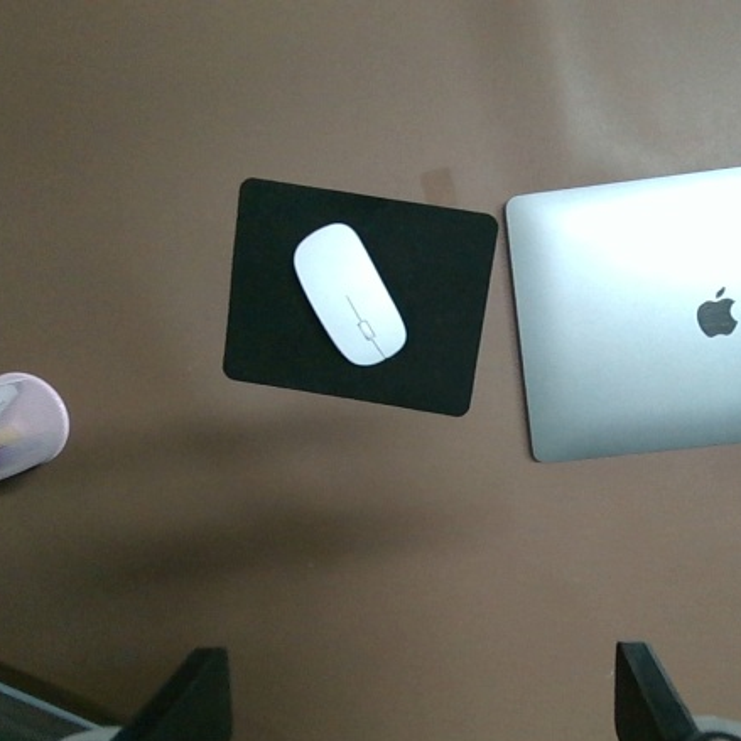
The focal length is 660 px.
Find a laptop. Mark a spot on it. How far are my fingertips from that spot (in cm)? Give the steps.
Where the fingertips would meet: at (426, 659), depth ≈ 16.4 cm
Laptop: at (726, 304), depth ≈ 50.4 cm
Ahead = object depth − fingertip depth = 50.4 − 16.4 = 34.0 cm
Right of the fingertips ≈ 21.0 cm
Down from the fingertips ≈ -14.5 cm
Distance = √(ahead² + right² + down²) = √(34.0² + 21.0² + (-14.5)²) = 42.5 cm
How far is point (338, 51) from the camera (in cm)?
48.9
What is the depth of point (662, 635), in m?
0.56
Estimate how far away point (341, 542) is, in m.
0.56
